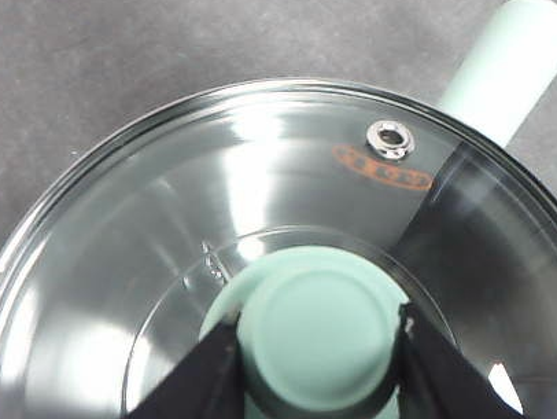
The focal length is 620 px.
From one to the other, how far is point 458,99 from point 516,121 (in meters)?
0.022

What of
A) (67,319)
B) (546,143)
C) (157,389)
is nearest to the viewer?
(157,389)

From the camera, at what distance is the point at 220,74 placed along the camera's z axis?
343 mm

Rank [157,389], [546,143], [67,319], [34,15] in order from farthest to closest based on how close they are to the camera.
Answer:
[34,15] → [546,143] → [67,319] → [157,389]

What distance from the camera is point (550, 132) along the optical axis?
333 mm

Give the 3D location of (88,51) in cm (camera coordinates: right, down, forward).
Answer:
(-10.4, -8.7, 34.6)

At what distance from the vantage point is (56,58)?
345 mm

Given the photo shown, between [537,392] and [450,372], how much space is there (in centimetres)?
8.0

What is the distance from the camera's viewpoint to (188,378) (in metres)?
0.096

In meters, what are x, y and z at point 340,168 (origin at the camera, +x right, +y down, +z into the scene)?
(0.018, -0.012, 0.174)

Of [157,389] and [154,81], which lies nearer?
[157,389]

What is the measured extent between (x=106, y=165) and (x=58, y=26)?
217 mm

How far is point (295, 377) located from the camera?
0.345 feet

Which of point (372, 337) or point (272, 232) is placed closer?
point (372, 337)

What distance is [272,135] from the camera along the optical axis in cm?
17.4

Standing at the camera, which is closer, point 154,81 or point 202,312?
point 202,312

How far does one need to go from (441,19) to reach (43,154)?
0.232m

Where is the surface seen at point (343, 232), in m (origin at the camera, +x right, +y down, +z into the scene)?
(0.018, 0.007, 0.176)

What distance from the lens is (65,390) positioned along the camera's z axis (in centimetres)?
16.2

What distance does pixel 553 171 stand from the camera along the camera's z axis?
1.067 ft

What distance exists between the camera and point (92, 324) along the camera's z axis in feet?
0.547
